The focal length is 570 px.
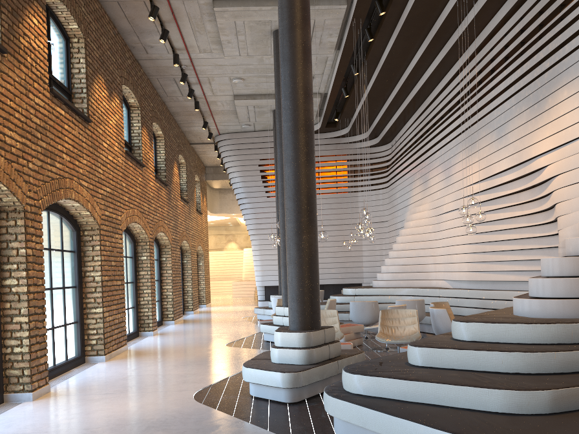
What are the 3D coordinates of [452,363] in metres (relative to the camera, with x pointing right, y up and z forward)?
(1.30, -1.17, 4.46)

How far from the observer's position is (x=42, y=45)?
749 centimetres

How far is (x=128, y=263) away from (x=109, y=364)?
4.06 meters

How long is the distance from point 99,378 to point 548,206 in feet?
22.0

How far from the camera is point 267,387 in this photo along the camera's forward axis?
6002 millimetres

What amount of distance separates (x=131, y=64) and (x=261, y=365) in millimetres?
8520

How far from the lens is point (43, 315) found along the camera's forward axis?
22.6ft

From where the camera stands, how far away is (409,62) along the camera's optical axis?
497 inches

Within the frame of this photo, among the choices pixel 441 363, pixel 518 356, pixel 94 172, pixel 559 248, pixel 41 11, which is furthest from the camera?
pixel 94 172

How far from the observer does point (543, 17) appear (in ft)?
26.4

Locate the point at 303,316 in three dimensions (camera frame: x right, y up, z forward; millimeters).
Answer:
(158, -1127, 6404)

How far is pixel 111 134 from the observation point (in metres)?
10.5

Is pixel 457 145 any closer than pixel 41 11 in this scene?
No

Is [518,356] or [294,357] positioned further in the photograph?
[294,357]

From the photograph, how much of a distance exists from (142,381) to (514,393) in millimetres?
5124

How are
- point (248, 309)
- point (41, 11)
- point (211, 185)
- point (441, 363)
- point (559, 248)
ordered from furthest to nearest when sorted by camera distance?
1. point (211, 185)
2. point (248, 309)
3. point (41, 11)
4. point (559, 248)
5. point (441, 363)

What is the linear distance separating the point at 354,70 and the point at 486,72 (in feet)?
12.0

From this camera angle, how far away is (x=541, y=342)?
4.45 metres

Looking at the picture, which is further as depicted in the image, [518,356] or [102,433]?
[102,433]

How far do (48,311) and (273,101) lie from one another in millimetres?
9542

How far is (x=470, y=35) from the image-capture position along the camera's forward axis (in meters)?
10.3

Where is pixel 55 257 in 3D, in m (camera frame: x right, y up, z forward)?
(-3.45, -0.60, 8.39)

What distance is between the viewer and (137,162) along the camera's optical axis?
40.6 ft
